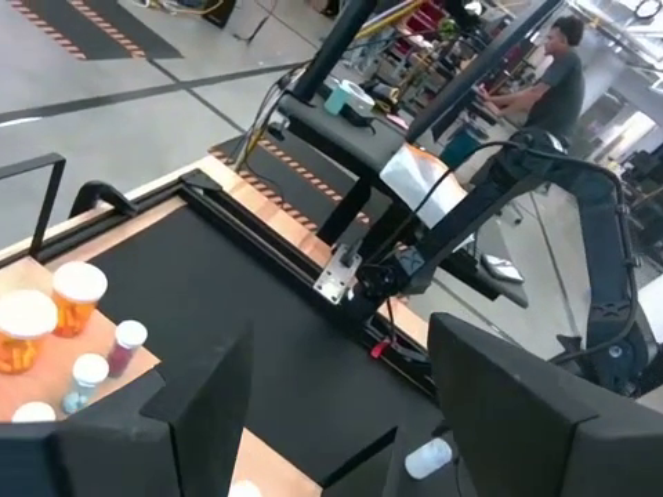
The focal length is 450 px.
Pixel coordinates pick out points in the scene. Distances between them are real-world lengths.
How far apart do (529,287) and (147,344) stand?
3.740 m

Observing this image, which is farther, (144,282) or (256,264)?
(256,264)

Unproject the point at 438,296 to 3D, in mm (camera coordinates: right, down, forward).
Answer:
(662, 299, 2847)

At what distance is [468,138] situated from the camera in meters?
1.412

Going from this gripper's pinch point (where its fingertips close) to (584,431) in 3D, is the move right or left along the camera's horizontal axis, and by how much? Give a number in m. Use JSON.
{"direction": "right", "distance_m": 0.029}

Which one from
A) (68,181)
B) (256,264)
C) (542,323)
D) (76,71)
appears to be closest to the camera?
(256,264)

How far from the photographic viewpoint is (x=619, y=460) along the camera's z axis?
52mm

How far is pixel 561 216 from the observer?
5.488 meters

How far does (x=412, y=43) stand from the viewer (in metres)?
4.733

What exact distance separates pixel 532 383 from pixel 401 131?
122.2 cm

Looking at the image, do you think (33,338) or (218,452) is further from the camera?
(33,338)

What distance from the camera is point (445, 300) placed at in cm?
287.5

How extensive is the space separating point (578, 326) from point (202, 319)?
388.3 cm

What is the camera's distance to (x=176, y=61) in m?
3.117

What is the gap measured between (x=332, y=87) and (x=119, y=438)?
1.087m

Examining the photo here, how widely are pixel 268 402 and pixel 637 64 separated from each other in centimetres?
524.5

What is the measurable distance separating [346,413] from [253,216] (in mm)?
379

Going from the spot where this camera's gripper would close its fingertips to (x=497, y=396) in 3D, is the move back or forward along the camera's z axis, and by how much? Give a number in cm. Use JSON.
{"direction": "back", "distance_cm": 3.4}

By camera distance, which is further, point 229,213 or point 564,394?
point 229,213

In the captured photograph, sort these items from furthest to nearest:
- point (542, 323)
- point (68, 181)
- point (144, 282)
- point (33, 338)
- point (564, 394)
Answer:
point (542, 323)
point (68, 181)
point (144, 282)
point (33, 338)
point (564, 394)

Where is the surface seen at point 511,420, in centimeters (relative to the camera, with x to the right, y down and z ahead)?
(2.8, 2.7, 7.2)

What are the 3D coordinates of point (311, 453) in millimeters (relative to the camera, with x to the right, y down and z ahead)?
(-26, 252, 544)

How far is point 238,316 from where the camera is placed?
63.3 centimetres

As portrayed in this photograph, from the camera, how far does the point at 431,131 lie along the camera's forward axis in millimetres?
1019

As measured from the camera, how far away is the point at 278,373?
60.3 cm

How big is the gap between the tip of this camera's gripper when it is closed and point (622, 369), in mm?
510

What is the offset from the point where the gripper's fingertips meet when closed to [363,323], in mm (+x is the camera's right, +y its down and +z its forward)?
(50, 106, 642)
